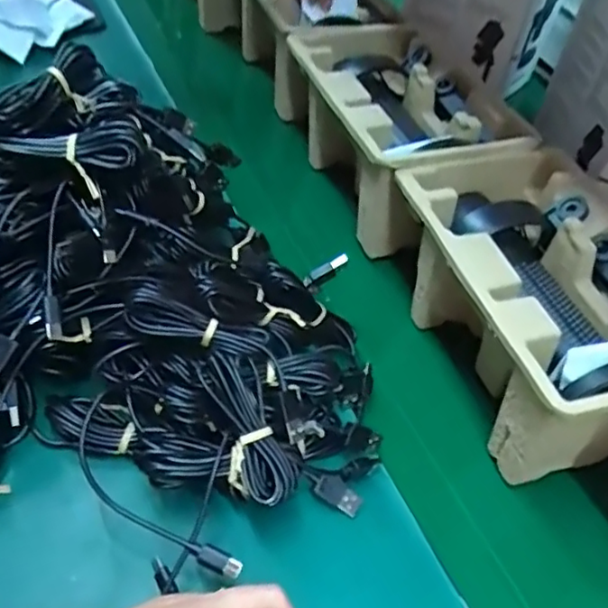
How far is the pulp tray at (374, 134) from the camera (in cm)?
56.0
